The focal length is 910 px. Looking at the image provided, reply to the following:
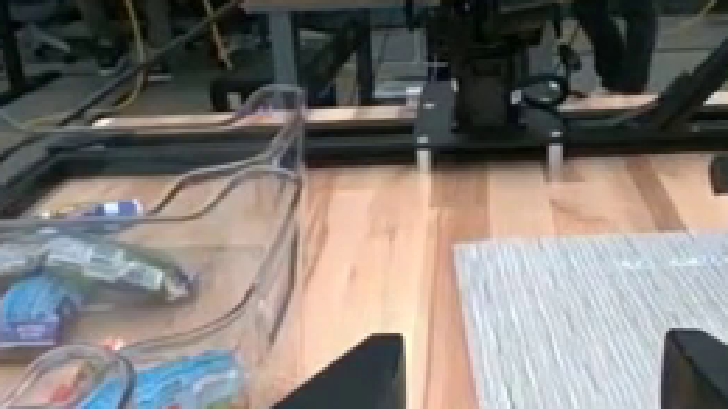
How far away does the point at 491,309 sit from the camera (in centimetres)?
51.2

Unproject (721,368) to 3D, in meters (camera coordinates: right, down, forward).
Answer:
(0.037, 0.017, 0.089)

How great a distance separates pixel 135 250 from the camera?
609mm

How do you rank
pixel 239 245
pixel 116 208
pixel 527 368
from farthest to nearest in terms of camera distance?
1. pixel 116 208
2. pixel 239 245
3. pixel 527 368

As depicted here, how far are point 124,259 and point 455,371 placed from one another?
9.48 inches

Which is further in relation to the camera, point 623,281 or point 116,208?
point 116,208

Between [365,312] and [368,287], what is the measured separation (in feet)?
0.108

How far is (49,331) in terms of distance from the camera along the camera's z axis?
1.715ft

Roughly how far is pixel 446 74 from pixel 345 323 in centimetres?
39.1

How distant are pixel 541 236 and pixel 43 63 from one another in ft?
12.498

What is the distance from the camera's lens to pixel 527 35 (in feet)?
2.341

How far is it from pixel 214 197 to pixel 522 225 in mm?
245

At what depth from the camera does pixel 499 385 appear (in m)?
0.439

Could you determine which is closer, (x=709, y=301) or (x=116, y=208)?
(x=709, y=301)

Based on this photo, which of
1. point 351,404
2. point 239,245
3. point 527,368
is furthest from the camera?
point 239,245

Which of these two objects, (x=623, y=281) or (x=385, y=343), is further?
(x=623, y=281)

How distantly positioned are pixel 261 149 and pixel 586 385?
44.8 centimetres

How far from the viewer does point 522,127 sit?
0.732 meters

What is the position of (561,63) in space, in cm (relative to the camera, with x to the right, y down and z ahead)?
(16.6, -11.8, 74.7)

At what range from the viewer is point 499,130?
0.739m

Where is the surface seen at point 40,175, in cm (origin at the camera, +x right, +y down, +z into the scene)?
(-26.2, -2.4, 77.4)

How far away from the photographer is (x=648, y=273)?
53.4cm

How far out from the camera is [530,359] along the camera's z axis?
1.500ft
